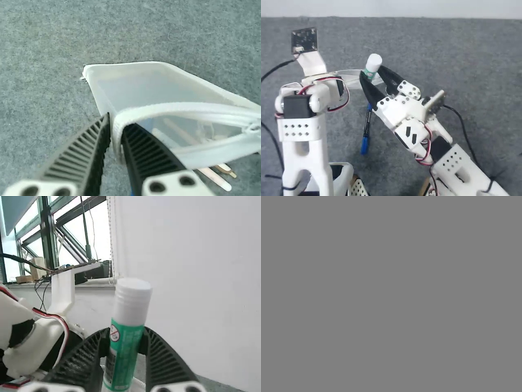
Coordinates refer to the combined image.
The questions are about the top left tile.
**What's the z-distance of the surface at column 2, row 160 from the camera (cm)? No need to be exact. Format: JSON**
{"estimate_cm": 26}

**What's the distance to the surface at column 143, row 153 from the camera position (cm)? No need to be exact. Format: JSON**
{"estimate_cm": 9}

**How far is the surface at column 186, row 19 from me, looking through this camera (cm)? No need to be exact. Format: JSON**
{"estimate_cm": 32}

**Which is at less depth: the surface at column 214, row 48 or the surface at column 31, row 155? Format: JSON**
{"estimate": "surface at column 31, row 155"}

